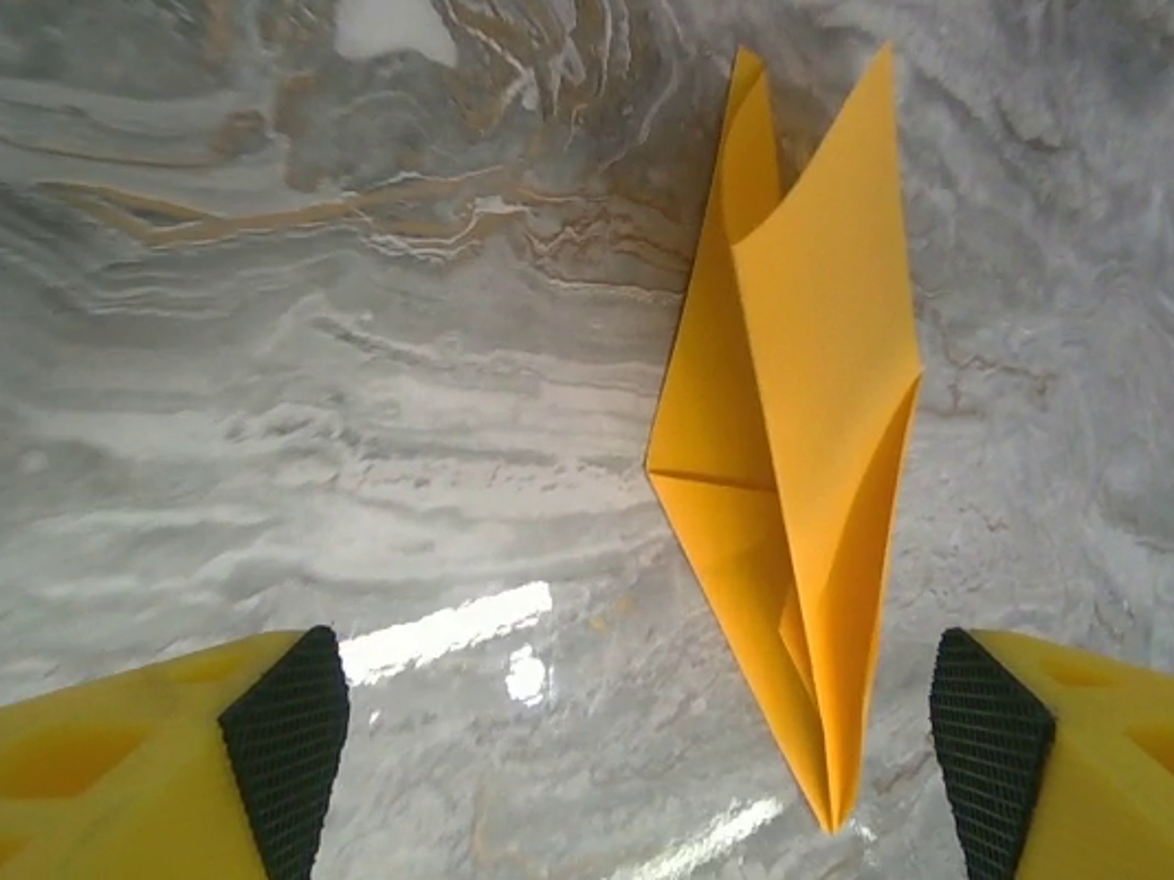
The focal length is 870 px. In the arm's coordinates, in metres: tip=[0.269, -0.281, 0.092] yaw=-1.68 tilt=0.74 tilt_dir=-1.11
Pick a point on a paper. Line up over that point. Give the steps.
Paper: pixel (783, 416)
Spot straight below the gripper: (372, 524)
Error right in the picture ≈ 0.064 m
Error up in the picture ≈ 0.018 m
Picture right, in the arm's axes = (cos(yaw), sin(yaw)) = (cos(-1.68), sin(-1.68)) = (-0.109, -0.994)
Picture up, in the arm's axes = (-sin(yaw), cos(yaw)) = (0.994, -0.109)
Move = error right × picture right + error up × picture up = 0.064 × (-0.109, -0.994) + 0.018 × (0.994, -0.109) = (0.011, -0.066) m
Goal = tip + move = (0.269, -0.281) + (0.011, -0.066) = (0.280, -0.347) m
Length of the move = √(0.011² + (-0.066)²) = 0.067 m
Lined up to begin with (within 0.02 m)? 0.067 ≥ 0.02, so no
